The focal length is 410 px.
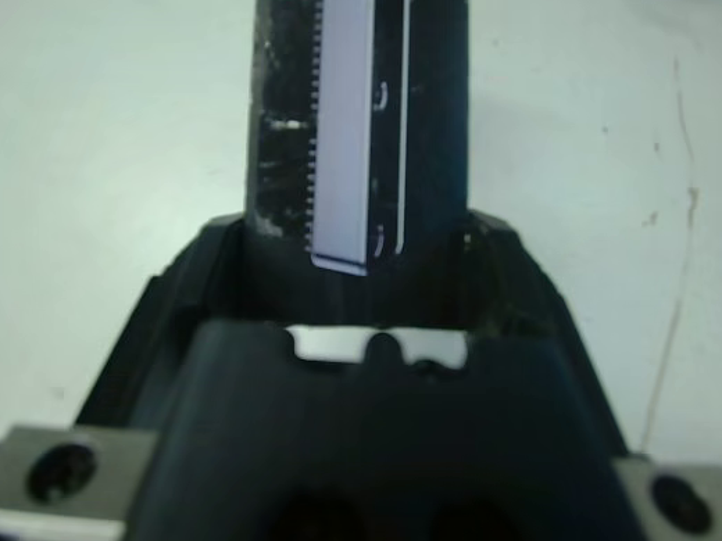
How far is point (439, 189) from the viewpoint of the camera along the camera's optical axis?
0.101 m

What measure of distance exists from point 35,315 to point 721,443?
0.343 m

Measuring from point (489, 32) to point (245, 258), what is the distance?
0.267 metres

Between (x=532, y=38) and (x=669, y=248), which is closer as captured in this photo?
(x=669, y=248)

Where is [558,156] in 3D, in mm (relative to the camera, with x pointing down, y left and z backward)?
(-69, -119, -247)

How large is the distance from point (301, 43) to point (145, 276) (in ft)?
0.540

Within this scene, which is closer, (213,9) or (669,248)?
(669,248)

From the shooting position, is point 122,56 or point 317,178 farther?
point 122,56

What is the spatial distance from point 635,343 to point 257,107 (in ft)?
0.698

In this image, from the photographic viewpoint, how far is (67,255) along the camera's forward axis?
0.712 feet

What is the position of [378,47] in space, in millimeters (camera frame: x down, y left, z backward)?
(-54, -4, -97)

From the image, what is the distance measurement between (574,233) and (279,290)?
192 mm

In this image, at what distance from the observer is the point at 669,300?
0.219 m

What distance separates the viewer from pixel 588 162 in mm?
246

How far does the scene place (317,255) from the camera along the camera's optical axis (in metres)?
0.098

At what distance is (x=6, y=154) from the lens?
23.7 cm

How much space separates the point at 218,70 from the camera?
0.261 m

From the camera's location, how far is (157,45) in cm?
26.7

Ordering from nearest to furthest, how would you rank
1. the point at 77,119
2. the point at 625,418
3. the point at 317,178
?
the point at 317,178, the point at 625,418, the point at 77,119

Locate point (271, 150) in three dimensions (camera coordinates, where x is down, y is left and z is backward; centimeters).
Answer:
(-3.0, 2.2, -9.9)

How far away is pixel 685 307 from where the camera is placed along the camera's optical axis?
219mm

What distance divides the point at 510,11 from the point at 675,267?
0.202 meters

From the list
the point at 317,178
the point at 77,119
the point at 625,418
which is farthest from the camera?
the point at 77,119
